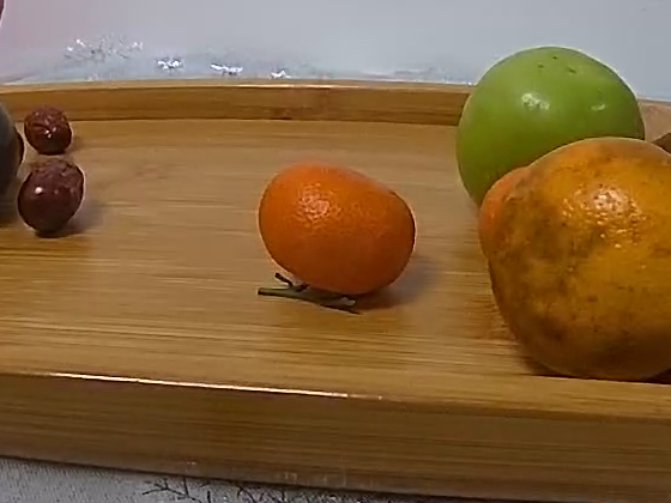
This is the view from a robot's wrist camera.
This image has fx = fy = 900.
(1) Suppose a hand passes sideways just in front of the lens, blocking the green apple near 544,100 later than the orange near 337,229. From which side, right or left, did it enter?
Solution: Left
(2) If the image were flipped vertically, which would be further left, the orange near 337,229 or the green apple near 544,100?
Solution: The orange
